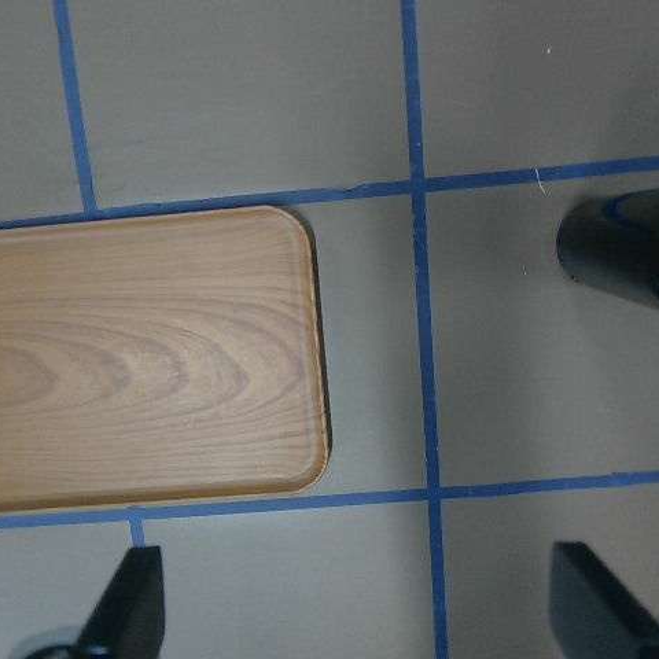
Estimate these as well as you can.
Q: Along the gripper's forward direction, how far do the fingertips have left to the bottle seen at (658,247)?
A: 17.2 cm or so.
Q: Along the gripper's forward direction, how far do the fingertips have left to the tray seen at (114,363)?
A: 33.5 cm or so.
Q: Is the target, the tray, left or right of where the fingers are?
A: Pretty sure it's left.
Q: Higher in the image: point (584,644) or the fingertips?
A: In the image, the fingertips appear higher than point (584,644).
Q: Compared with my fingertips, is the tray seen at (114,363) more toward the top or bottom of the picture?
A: The tray seen at (114,363) is closer to the top edge than the fingertips.
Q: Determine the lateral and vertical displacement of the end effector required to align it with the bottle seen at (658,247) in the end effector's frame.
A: 16.9 cm right and 8.3 cm up to line up with the bottle seen at (658,247).
